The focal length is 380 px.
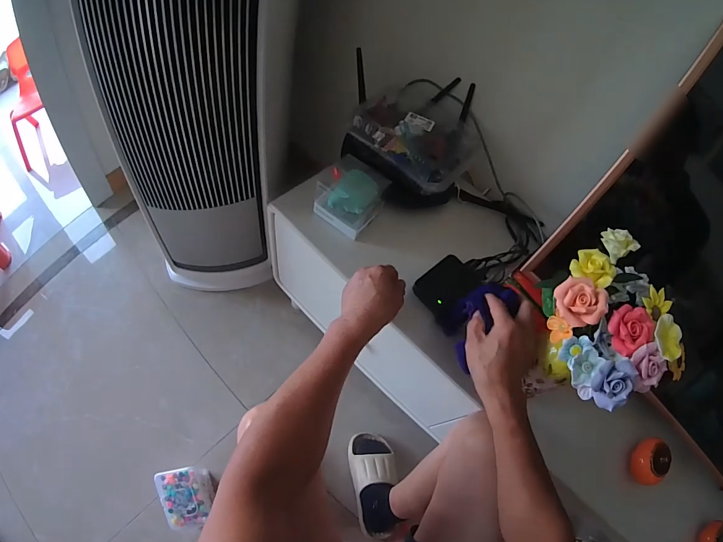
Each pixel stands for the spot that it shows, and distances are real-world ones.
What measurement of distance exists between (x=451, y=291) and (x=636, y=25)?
54.9 centimetres

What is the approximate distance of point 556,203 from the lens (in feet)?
2.103

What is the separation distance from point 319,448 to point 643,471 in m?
0.565

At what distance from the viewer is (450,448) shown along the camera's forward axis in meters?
0.500

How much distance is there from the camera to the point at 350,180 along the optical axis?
1.945ft

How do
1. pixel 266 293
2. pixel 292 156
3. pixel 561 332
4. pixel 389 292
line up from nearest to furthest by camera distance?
pixel 561 332 → pixel 389 292 → pixel 292 156 → pixel 266 293

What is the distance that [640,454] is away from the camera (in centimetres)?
47.6

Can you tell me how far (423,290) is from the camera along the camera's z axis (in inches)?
23.62

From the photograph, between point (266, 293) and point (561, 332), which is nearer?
point (561, 332)

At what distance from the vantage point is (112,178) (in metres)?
1.049

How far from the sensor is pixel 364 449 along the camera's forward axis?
81.8cm

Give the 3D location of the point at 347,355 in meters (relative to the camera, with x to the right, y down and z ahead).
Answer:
(-0.017, 0.097, 0.432)

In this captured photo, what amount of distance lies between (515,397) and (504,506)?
5.72 inches

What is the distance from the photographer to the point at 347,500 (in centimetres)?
77.8

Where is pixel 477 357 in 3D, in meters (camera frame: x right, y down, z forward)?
(0.137, 0.103, 0.429)

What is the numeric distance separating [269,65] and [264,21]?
8.8 cm

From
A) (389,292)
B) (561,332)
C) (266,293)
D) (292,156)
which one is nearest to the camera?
(561,332)

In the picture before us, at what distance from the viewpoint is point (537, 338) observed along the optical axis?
0.450 metres

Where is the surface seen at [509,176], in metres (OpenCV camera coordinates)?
(0.279, -0.184, 0.673)

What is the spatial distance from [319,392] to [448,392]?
0.442 m

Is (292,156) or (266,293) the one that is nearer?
(292,156)

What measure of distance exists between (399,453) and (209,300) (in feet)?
2.027
